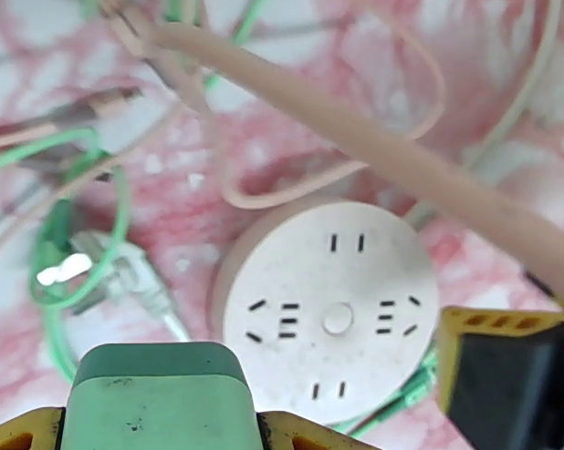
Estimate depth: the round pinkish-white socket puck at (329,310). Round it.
10 inches

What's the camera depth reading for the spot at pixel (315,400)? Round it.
10 inches

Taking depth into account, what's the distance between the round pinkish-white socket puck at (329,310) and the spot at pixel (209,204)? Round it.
3 inches

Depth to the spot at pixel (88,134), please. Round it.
10 inches

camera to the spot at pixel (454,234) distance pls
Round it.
12 inches

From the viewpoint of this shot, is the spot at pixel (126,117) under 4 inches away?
no

